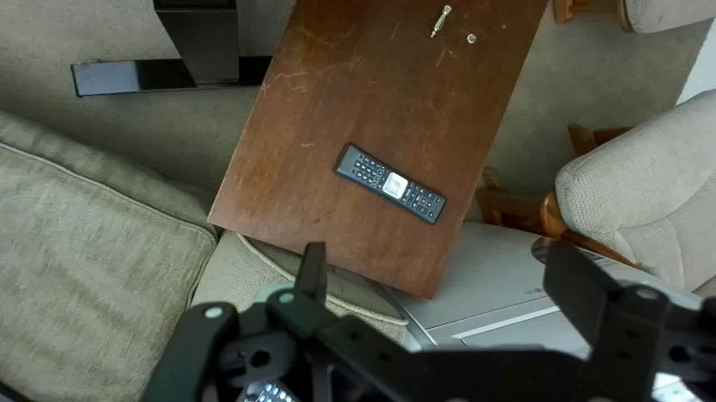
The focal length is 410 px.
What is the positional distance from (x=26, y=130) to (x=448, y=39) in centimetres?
72.9

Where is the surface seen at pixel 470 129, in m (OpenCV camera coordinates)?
(0.188, -0.127, 0.705)

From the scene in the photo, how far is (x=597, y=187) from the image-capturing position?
0.926 metres

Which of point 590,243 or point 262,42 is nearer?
point 590,243

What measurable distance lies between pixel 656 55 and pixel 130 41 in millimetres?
1795

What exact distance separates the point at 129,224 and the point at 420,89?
21.28 inches

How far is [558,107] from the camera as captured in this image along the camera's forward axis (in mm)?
1454

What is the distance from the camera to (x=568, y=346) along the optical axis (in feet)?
1.903

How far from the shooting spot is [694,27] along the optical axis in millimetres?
1589

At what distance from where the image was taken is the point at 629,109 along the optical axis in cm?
154.6

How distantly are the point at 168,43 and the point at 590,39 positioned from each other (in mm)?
1392

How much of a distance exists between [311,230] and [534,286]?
41.5 centimetres

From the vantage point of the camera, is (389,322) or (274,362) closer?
(274,362)

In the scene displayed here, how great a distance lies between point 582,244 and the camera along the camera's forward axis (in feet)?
3.162

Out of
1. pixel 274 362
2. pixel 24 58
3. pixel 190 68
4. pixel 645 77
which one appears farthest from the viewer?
pixel 645 77

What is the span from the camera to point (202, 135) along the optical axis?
1.154 meters

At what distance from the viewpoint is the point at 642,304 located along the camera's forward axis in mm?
111

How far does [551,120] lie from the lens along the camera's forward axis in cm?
145.0

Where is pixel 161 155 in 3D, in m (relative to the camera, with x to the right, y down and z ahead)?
(-0.548, -0.132, 1.129)

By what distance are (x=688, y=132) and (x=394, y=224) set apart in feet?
2.652

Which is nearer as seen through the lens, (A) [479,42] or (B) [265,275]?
(B) [265,275]

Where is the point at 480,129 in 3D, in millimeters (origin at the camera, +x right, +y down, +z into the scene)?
(208, -128, 711)

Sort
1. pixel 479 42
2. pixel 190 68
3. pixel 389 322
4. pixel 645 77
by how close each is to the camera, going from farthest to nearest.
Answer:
pixel 645 77 → pixel 190 68 → pixel 479 42 → pixel 389 322
